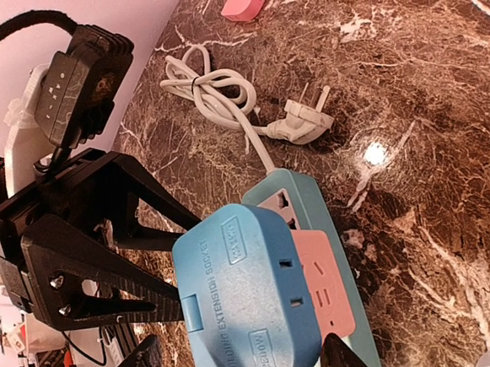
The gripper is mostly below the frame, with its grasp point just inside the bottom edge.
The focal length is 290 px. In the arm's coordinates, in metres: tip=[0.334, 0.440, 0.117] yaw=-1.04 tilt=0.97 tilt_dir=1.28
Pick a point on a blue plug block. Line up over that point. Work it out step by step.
Blue plug block: at (245, 308)
Where the gripper would land: (241, 349)
Gap right in the image ≈ 0.007 m
Gap up in the image ≈ 0.018 m
Image right, in the arm's axes = (cos(yaw), sin(yaw)) = (cos(-1.04), sin(-1.04)) = (0.506, -0.862)
Image up, in the arm's axes = (-sin(yaw), cos(yaw)) = (0.862, 0.506)
Move = gap right × image right + gap up × image up = 0.007 × (0.506, -0.862) + 0.018 × (0.862, 0.506) = (0.019, 0.003) m
New position = tip + move = (0.334, 0.440) + (0.019, 0.003) = (0.353, 0.443) m
Distance to move = √(0.019² + 0.003²) = 0.019 m
Lined up before the move (within 0.02 m)? 0.019 < 0.02, so yes
